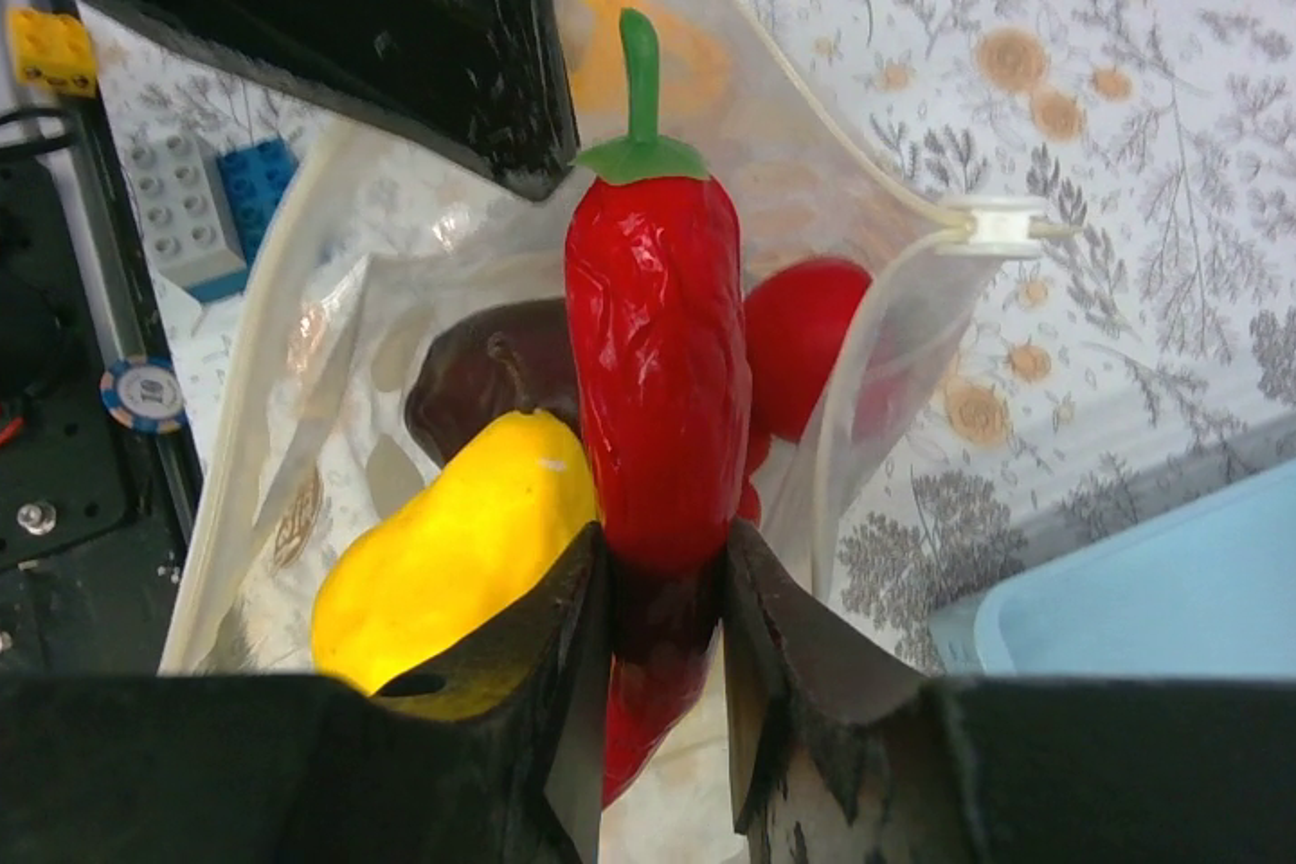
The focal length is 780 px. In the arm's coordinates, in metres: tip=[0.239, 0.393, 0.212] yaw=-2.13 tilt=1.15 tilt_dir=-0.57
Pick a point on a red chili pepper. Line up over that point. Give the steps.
Red chili pepper: pixel (650, 251)
Where the gripper would land: (667, 536)
Error right in the image ≈ -0.002 m
Error up in the image ≈ 0.030 m
Image right, in the arm's axes = (cos(yaw), sin(yaw)) = (cos(-2.13), sin(-2.13)) = (-0.531, -0.848)
Image up, in the arm's axes = (-sin(yaw), cos(yaw)) = (0.848, -0.531)
Move = error right · image right + error up · image up = -0.002 · (-0.531, -0.848) + 0.030 · (0.848, -0.531) = (0.027, -0.014) m
Target = tip + move = (0.239, 0.393) + (0.027, -0.014) = (0.266, 0.379) m
Length of the move = √(0.027² + (-0.014)²) = 0.030 m
Lined up already (within 0.02 m)? 0.030 ≥ 0.02, so no
